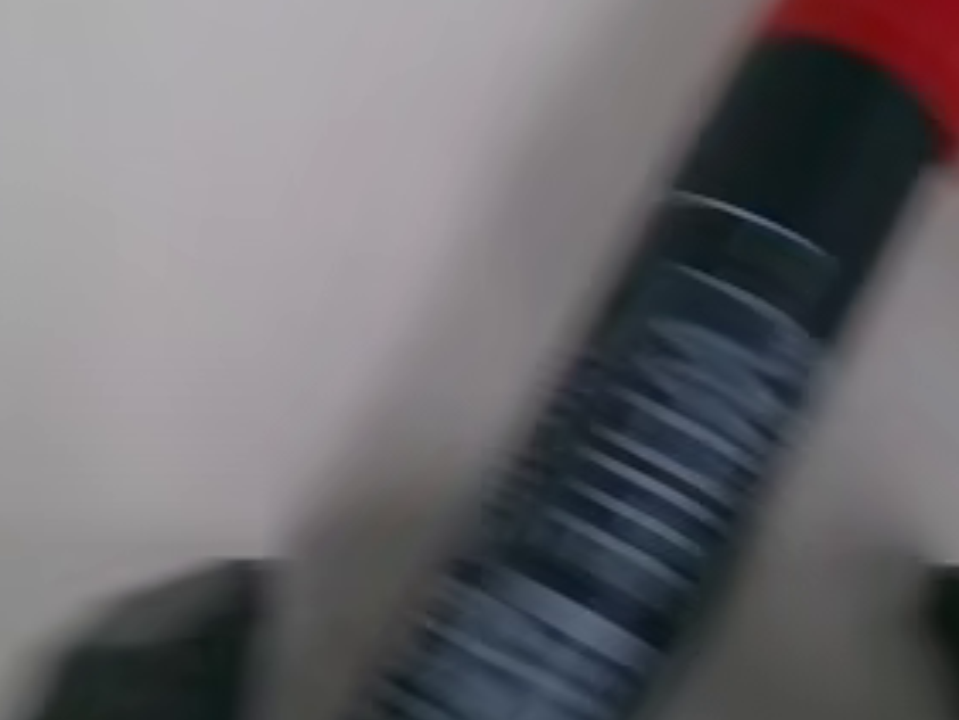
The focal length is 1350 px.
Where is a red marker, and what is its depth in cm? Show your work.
Position in the image: (561, 619)
Endpoints: (512, 465), (720, 584)
Apparent size = √((720 - 512)² + (584 - 465)²) = 240 px
Real size ≈ 1.6 cm
Depth = focal length × real size / apparent size = 1350 × 1.6 / 240 = 9.0 cm
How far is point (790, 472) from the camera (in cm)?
10.5
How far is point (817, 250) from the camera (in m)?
0.09
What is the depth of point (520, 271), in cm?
11.0
